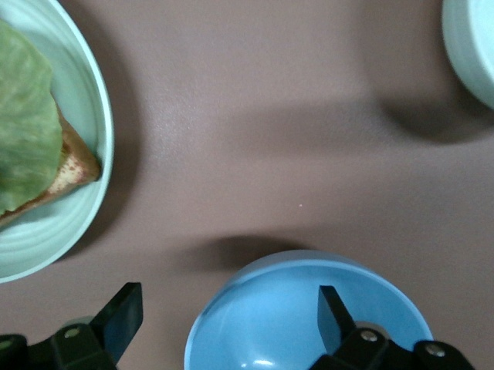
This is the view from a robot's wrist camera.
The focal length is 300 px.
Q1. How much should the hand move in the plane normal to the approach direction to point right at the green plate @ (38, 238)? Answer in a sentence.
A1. To aim the arm at the green plate @ (38, 238), jog it 132 mm left and 25 mm up.

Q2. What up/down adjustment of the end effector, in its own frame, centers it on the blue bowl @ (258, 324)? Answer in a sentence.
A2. Seen from the wrist camera, the blue bowl @ (258, 324) sits off the gripper axis vertically, at 33 mm down.

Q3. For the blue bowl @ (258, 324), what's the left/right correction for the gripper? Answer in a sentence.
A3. Taken left-right from the claw, the blue bowl @ (258, 324) is located 16 mm right.

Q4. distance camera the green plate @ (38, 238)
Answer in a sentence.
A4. In camera coordinates, the green plate @ (38, 238) has a depth of 201 mm.

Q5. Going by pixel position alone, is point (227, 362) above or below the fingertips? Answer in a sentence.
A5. In the image, point (227, 362) is below the fingertips.

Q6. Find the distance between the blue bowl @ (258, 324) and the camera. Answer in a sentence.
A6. The depth of the blue bowl @ (258, 324) is 202 mm.

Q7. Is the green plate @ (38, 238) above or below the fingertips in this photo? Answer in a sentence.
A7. The green plate @ (38, 238) appears above the fingertips in the photo.

